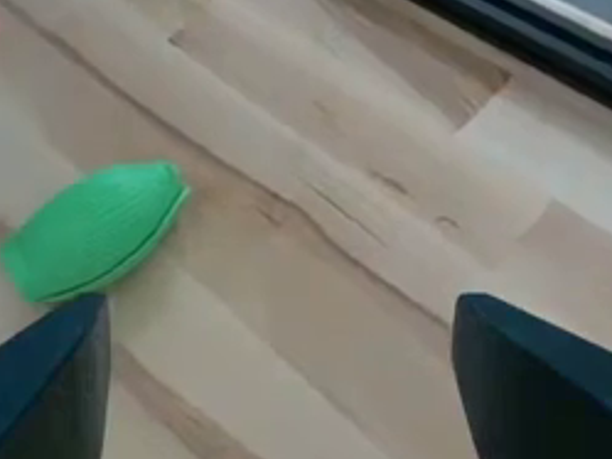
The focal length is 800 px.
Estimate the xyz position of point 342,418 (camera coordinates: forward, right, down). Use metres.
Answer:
(0.332, 0.014, 0.077)

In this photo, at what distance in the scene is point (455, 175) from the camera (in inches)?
14.80

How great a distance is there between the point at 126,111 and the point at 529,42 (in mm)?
208

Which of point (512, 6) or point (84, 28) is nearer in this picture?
point (512, 6)

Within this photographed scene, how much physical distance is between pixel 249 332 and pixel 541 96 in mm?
177

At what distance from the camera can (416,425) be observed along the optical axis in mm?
326

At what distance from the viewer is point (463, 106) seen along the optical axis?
393mm

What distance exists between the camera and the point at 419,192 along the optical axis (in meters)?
0.375

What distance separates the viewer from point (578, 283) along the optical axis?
344 mm

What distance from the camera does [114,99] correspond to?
430 millimetres

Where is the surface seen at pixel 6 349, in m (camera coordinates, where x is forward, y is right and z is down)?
(0.083, -0.032, 0.013)

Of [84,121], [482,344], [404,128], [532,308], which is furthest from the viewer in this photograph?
[84,121]

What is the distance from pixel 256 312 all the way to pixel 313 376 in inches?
1.54

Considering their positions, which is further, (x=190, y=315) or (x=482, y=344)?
(x=190, y=315)

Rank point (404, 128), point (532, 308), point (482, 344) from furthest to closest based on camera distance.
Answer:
point (404, 128)
point (532, 308)
point (482, 344)

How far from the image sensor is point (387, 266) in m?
0.360

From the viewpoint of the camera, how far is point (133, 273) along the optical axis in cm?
37.8

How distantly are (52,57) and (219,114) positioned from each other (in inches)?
4.61

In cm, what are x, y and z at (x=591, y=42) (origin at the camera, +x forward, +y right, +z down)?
(38.3, 13.2, -8.7)

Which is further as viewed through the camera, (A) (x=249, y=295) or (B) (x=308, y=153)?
(B) (x=308, y=153)

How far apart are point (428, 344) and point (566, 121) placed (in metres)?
0.126

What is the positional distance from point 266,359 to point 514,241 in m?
0.119

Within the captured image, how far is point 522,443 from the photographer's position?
9.2cm
